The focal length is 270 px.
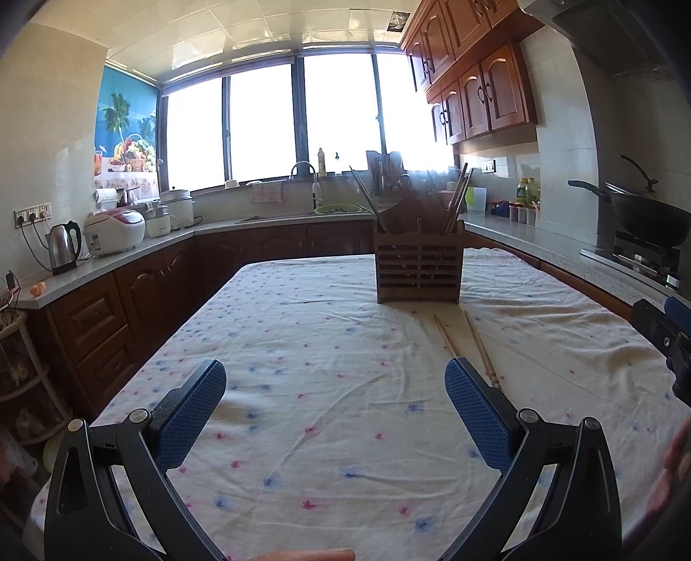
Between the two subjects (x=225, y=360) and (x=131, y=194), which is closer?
(x=225, y=360)

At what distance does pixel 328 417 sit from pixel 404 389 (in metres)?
0.08

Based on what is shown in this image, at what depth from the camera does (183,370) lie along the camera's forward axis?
0.875 feet

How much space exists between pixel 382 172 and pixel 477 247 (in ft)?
3.25

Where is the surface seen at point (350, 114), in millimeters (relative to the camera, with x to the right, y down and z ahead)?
(54, -1374, 1911)

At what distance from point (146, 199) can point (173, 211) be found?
0.51 meters

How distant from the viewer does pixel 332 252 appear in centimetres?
151.1

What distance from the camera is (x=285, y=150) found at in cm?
199.3

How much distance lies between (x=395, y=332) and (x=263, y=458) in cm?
23.2

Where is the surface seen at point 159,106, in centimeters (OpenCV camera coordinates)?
(-171.6, -165.4, 165.0)

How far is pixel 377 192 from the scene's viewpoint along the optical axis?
1758 mm

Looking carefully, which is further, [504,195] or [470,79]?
[504,195]

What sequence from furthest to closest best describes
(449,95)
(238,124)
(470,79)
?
(238,124), (449,95), (470,79)

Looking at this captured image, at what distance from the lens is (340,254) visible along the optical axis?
1517 mm

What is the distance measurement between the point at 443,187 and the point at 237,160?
67.05 inches

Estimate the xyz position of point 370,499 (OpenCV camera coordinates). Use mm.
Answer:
(18, 143, 131)

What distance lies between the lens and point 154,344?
99.6 centimetres

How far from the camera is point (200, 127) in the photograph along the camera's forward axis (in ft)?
6.07

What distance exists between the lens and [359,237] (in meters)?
1.49

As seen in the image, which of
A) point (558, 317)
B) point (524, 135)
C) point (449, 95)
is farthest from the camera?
point (449, 95)

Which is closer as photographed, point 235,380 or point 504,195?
point 235,380

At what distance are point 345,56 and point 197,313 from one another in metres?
2.41

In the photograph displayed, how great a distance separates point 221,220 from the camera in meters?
1.94
